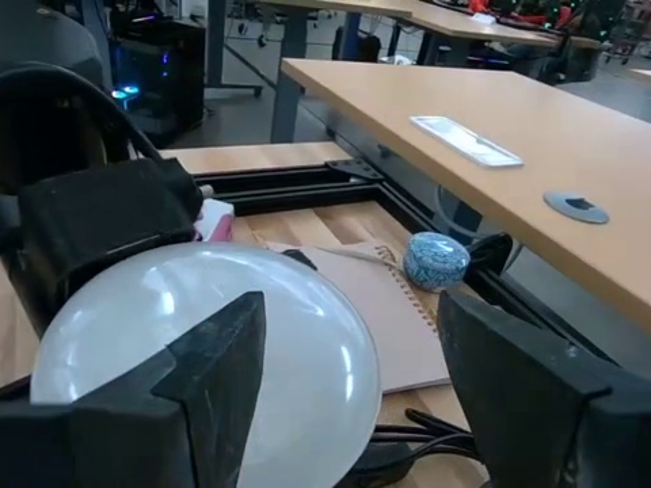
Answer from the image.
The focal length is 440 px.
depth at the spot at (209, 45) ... 2715 millimetres
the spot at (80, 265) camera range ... 129 millimetres
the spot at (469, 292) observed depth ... 442 millimetres
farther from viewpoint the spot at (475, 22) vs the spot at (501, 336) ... the spot at (475, 22)
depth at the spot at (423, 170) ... 608 millimetres
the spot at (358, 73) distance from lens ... 956 millimetres
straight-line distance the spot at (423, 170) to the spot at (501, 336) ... 552 millimetres
